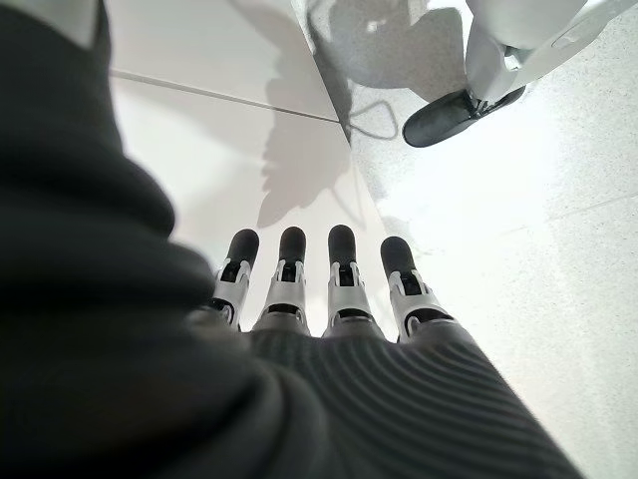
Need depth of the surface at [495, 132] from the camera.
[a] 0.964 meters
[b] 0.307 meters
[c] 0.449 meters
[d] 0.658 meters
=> [c]
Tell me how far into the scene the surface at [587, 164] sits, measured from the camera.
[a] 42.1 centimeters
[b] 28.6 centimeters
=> [a]
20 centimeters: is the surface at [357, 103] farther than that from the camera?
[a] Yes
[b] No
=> [a]
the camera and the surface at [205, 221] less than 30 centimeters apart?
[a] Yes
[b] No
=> [a]
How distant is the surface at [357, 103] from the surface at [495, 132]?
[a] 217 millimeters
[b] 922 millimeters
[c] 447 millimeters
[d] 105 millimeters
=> [a]
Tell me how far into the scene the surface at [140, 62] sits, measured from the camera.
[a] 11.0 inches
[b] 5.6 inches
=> [b]
